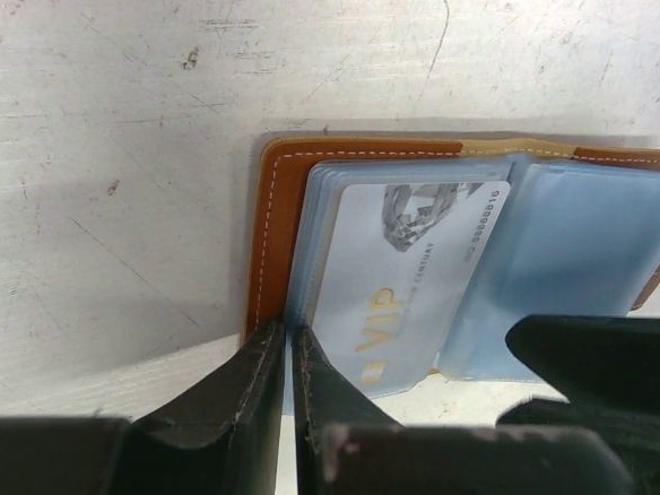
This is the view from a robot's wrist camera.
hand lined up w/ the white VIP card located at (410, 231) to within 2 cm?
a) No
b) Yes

a) No

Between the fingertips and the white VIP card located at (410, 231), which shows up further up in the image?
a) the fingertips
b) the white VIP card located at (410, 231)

b) the white VIP card located at (410, 231)

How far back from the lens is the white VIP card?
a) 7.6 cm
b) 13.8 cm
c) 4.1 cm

b) 13.8 cm

